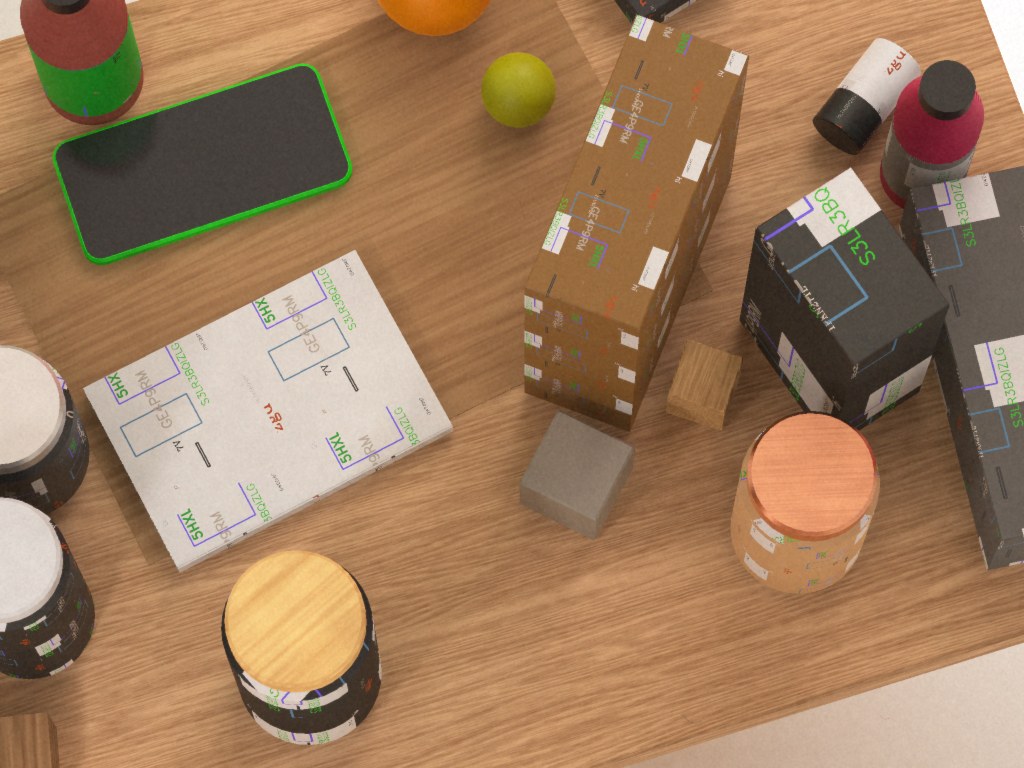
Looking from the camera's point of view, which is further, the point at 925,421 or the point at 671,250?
the point at 925,421

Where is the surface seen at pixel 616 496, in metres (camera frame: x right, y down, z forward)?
(0.058, 0.063, 2.149)

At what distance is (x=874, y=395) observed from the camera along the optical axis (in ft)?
6.916

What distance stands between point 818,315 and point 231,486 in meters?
0.358

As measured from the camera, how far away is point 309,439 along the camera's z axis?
2.159 meters

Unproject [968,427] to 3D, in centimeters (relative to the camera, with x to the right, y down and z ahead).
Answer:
(25.0, 2.4, 211.0)

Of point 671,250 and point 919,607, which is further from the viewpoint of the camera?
point 919,607

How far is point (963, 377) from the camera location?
2107 mm

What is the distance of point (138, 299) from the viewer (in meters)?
2.193

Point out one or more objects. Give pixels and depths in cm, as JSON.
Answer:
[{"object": "ball", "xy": [518, 90], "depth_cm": 218.3}, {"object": "box", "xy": [841, 304], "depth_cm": 201.6}]

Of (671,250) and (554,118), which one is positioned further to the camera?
(554,118)

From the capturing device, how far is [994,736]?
279.8 cm

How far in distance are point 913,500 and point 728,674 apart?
145mm

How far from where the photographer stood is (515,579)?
2148mm

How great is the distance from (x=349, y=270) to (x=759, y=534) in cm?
29.8

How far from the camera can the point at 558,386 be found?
213.7 cm

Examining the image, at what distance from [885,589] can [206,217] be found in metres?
0.439

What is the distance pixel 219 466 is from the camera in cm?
215.5
